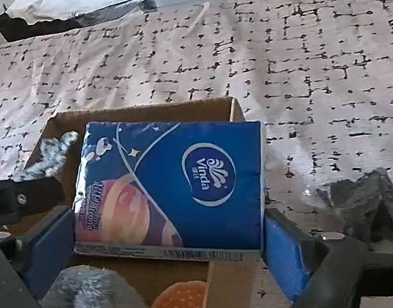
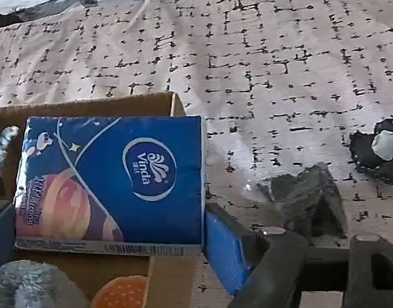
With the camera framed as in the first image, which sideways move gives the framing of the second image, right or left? right
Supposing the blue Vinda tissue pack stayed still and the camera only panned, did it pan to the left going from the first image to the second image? no
